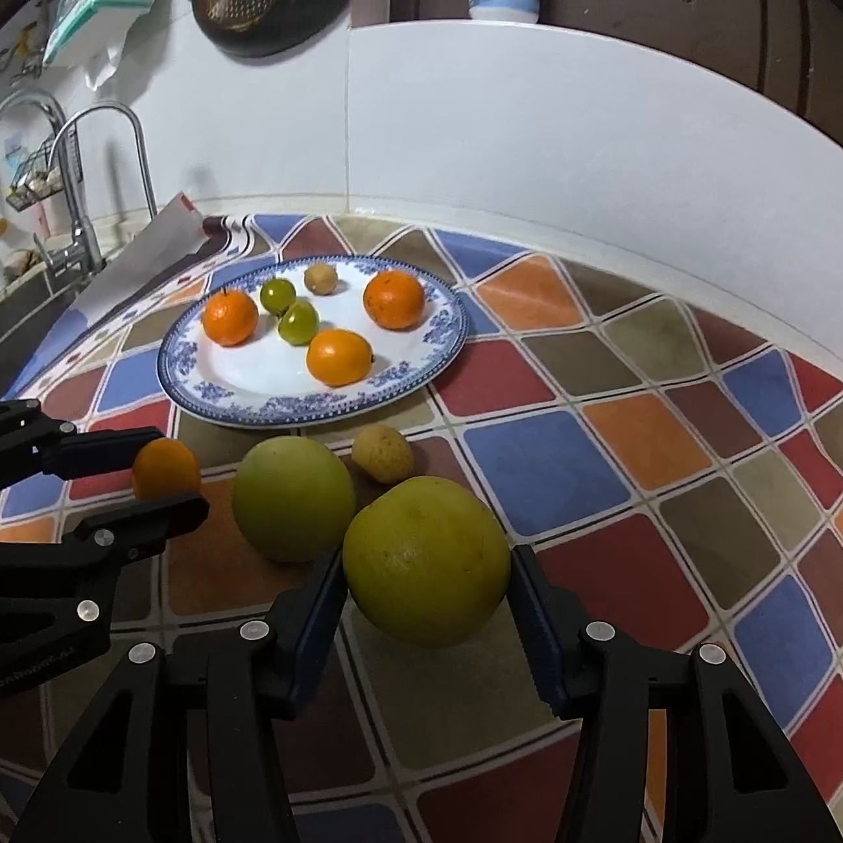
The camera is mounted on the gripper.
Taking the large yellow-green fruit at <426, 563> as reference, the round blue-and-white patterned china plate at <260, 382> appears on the left side in the photo.
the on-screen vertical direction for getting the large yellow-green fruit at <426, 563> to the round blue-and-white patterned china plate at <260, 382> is up
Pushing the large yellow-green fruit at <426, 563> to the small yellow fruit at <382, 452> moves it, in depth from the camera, farther
